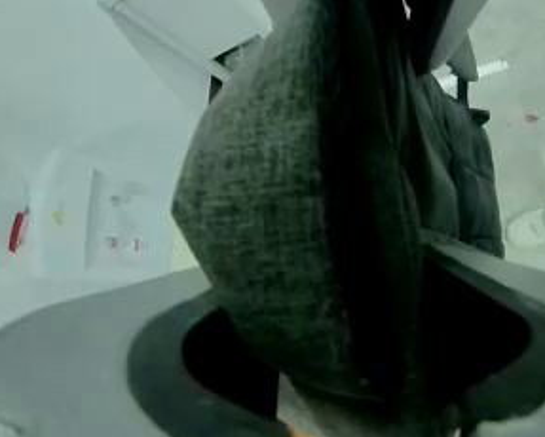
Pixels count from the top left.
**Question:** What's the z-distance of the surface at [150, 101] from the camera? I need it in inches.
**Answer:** In camera coordinates, the surface at [150, 101] has a depth of 49.3 in.

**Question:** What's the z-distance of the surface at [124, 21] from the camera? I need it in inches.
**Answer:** In camera coordinates, the surface at [124, 21] has a depth of 43.6 in.

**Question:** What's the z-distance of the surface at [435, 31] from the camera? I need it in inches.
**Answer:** In camera coordinates, the surface at [435, 31] has a depth of 3.7 in.

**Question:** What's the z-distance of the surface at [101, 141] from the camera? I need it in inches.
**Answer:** In camera coordinates, the surface at [101, 141] has a depth of 42.2 in.

